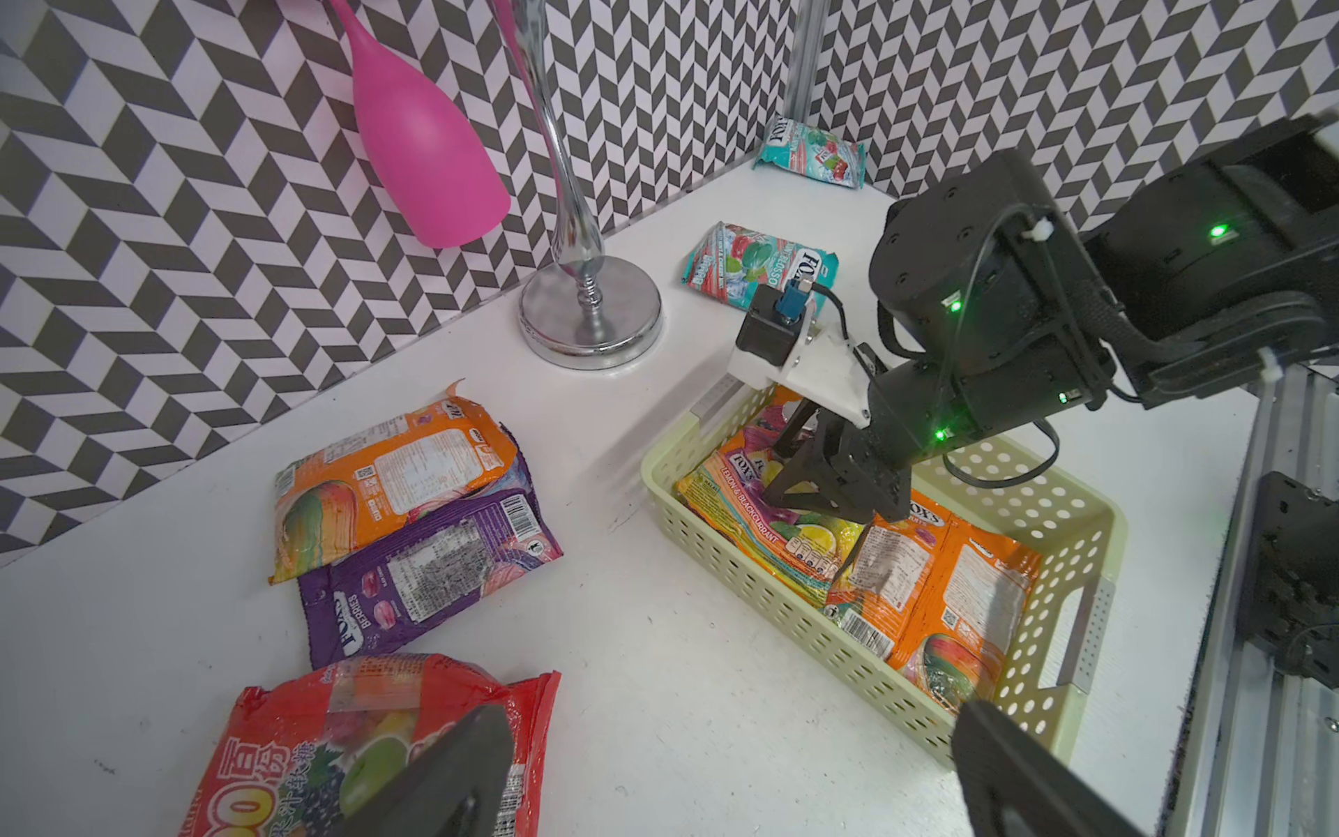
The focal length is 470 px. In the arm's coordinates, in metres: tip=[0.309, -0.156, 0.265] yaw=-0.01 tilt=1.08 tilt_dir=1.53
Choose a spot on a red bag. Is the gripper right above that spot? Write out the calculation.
Red bag: pixel (318, 739)
Going straight down, the gripper lands at: (684, 772)
Error right in the image ≈ -0.200 m
Error up in the image ≈ 0.011 m
Image right, in the arm's axes = (cos(yaw), sin(yaw)) = (cos(-0.01), sin(-0.01)) = (1.000, -0.010)
Image up, in the arm's axes = (-sin(yaw), cos(yaw)) = (0.010, 1.000)
Move = error right * image right + error up * image up = -0.200 * (1.000, -0.010) + 0.011 * (0.010, 1.000) = (-0.200, 0.013) m
Target = tip + move = (0.309, -0.156) + (-0.200, 0.013) = (0.109, -0.143) m
Length of the move = sqrt((-0.200)^2 + 0.013^2) = 0.200 m
Lined up (within 0.02 m)? 0.200 >= 0.02, so no
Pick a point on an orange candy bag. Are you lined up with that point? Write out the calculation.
Orange candy bag: pixel (886, 570)
Going straight down, the gripper lands at: (684, 772)
Error right in the image ≈ 0.149 m
Error up in the image ≈ 0.120 m
Image right, in the arm's axes = (cos(yaw), sin(yaw)) = (cos(-0.01), sin(-0.01)) = (1.000, -0.010)
Image up, in the arm's axes = (-sin(yaw), cos(yaw)) = (0.010, 1.000)
Move = error right * image right + error up * image up = 0.149 * (1.000, -0.010) + 0.120 * (0.010, 1.000) = (0.150, 0.119) m
Target = tip + move = (0.309, -0.156) + (0.150, 0.119) = (0.459, -0.037) m
Length of the move = sqrt(0.150^2 + 0.119^2) = 0.191 m
Lined up (within 0.02 m)? 0.191 >= 0.02, so no
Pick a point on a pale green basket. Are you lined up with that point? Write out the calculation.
Pale green basket: pixel (1053, 513)
Going straight down, the gripper lands at: (684, 772)
Error right in the image ≈ 0.276 m
Error up in the image ≈ 0.156 m
Image right, in the arm's axes = (cos(yaw), sin(yaw)) = (cos(-0.01), sin(-0.01)) = (1.000, -0.010)
Image up, in the arm's axes = (-sin(yaw), cos(yaw)) = (0.010, 1.000)
Move = error right * image right + error up * image up = 0.276 * (1.000, -0.010) + 0.156 * (0.010, 1.000) = (0.278, 0.153) m
Target = tip + move = (0.309, -0.156) + (0.278, 0.153) = (0.587, -0.003) m
Length of the move = sqrt(0.278^2 + 0.153^2) = 0.317 m
Lined up (within 0.02 m)? 0.317 >= 0.02, so no
